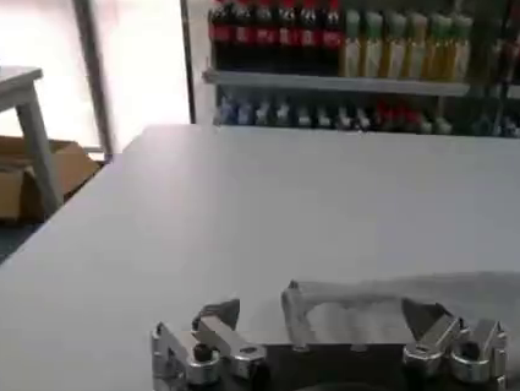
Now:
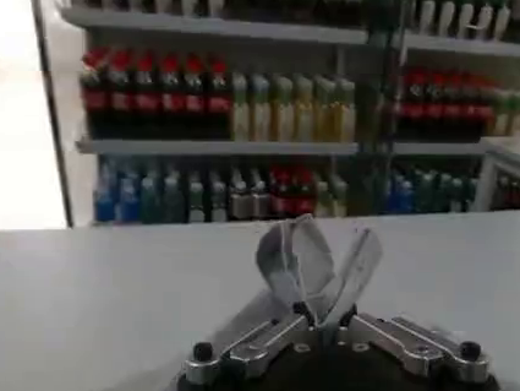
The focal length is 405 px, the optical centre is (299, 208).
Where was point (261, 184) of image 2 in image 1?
[365, 121]
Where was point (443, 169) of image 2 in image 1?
out of view
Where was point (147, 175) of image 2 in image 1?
[260, 108]
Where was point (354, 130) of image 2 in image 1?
[466, 70]
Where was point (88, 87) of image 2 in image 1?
[215, 21]
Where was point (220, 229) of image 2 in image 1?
[336, 137]
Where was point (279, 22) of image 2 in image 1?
out of view
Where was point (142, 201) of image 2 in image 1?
hidden
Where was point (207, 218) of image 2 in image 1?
hidden
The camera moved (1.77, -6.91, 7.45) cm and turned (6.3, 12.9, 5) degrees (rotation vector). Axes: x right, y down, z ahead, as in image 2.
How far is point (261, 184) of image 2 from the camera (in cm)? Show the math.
In image 1: (365, 121)
Lens distortion: small
Corrected for the turn = (365, 121) rotated by (-6.3, -12.9, -5) degrees = (267, 166)
Shift in y = 166 - 184 = -18 px
Pixels from centre = 166 - 208 = -42 px
Depth = (focal length * move down - pixels from centre * move ahead) / shift = (405 * (-6.91) - (-42) * 7.45) / (-18) = (-2798.55 - (-312.9)) / (-18) = -2485.65 / (-18) = 138.1 cm
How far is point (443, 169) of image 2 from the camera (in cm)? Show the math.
In image 1: out of view, so can't triangulate
Estimated depth ~ 163.9 cm
